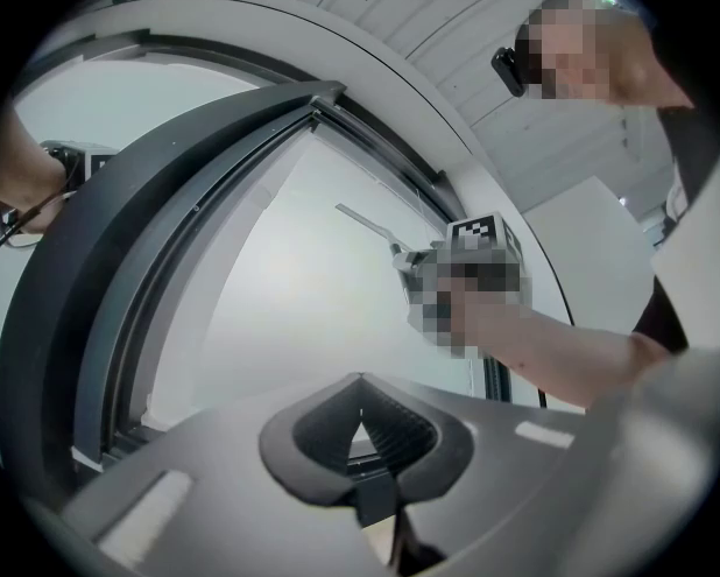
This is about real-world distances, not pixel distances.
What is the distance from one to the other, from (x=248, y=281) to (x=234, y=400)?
5.95 inches

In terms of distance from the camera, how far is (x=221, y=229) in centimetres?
21.0

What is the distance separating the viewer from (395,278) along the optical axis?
1.383 ft

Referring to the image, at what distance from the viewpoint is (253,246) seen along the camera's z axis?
23.8 centimetres

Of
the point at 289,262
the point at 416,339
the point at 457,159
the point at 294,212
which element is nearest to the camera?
the point at 289,262

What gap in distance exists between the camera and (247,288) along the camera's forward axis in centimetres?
21.4

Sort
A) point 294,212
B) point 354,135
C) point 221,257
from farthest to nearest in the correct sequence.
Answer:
point 354,135 > point 294,212 > point 221,257

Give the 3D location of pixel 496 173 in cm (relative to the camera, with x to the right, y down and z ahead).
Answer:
(113.0, -96.8, 108.7)

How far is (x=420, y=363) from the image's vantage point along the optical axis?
0.365 meters

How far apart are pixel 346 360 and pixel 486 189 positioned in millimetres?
1113

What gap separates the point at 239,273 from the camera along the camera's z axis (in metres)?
0.213

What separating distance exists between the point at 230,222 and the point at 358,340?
27.8 centimetres

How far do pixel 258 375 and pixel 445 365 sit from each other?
0.440 m

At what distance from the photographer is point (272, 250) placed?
0.838 ft

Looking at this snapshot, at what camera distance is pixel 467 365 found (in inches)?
20.02

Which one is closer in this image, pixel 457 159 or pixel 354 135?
pixel 354 135

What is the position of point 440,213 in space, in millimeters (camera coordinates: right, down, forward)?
(326, -304, 646)

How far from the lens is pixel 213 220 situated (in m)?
0.177

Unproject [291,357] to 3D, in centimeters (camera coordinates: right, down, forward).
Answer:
(-9.1, 9.2, 21.8)

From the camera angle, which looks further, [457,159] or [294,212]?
[457,159]

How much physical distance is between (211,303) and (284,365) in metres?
0.121

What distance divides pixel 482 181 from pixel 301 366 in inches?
48.72

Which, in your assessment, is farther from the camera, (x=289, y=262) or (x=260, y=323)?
(x=289, y=262)
